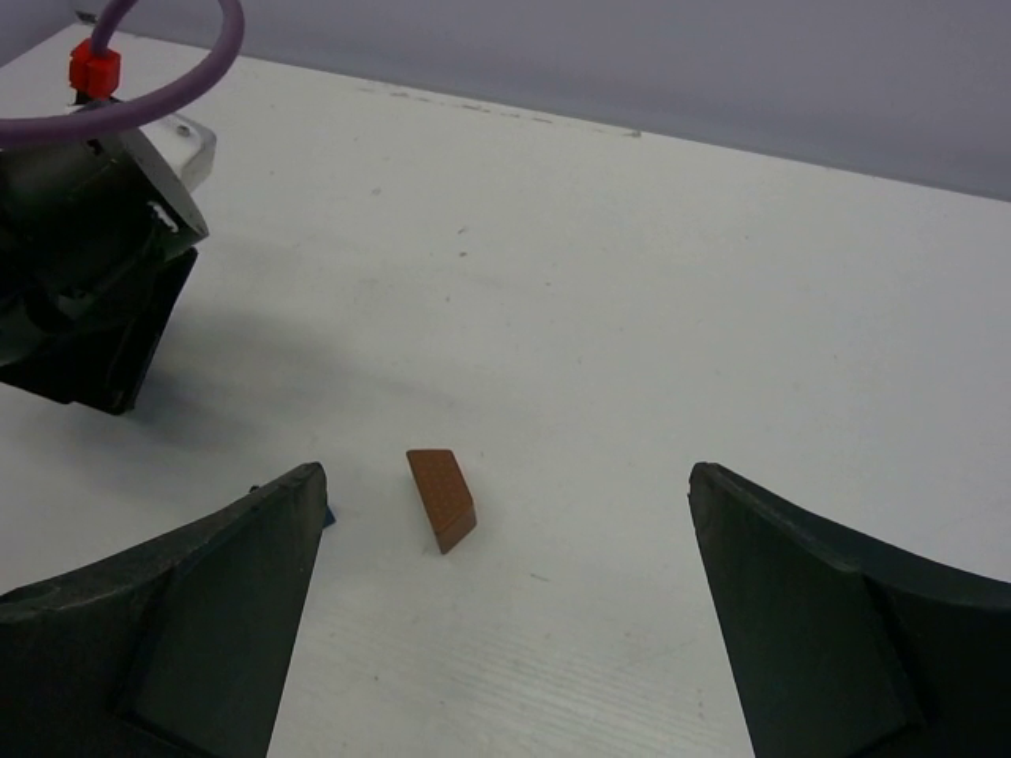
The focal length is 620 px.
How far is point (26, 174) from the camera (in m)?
0.207
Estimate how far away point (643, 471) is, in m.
0.357
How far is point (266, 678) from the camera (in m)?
0.112
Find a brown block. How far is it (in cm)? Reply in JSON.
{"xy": [436, 472], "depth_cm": 32.5}
